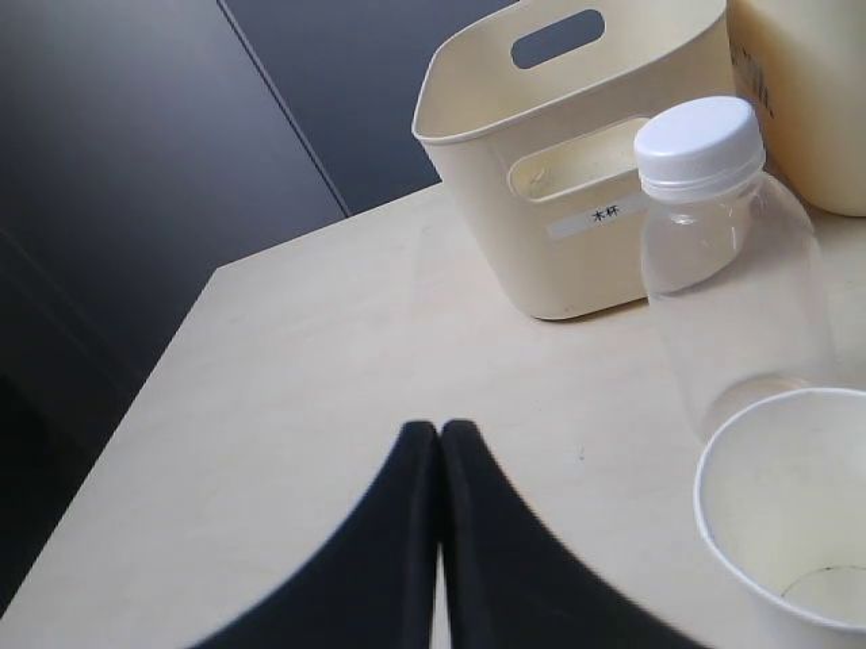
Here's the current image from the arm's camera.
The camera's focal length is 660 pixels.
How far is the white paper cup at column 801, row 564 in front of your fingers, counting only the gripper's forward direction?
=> 9.1 cm
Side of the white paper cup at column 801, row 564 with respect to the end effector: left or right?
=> Right
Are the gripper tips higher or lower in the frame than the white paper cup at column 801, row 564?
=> Higher
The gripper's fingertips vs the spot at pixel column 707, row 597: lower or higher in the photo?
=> Higher
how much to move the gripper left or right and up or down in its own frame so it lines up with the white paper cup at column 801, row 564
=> 13.1 cm right and 10.3 cm down
